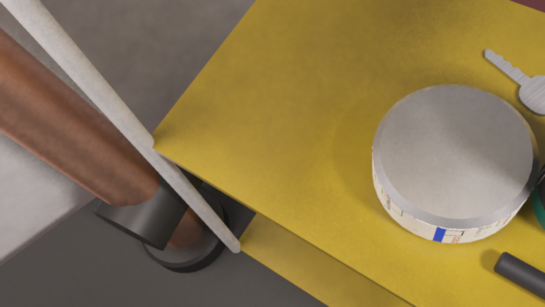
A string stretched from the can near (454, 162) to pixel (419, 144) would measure 2 centimetres.
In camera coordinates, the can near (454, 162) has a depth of 28 centimetres.
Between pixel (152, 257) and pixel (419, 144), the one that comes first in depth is pixel (419, 144).
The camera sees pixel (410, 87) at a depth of 34 centimetres.
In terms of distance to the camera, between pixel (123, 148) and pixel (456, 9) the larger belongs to pixel (123, 148).
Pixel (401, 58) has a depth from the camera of 35 centimetres.
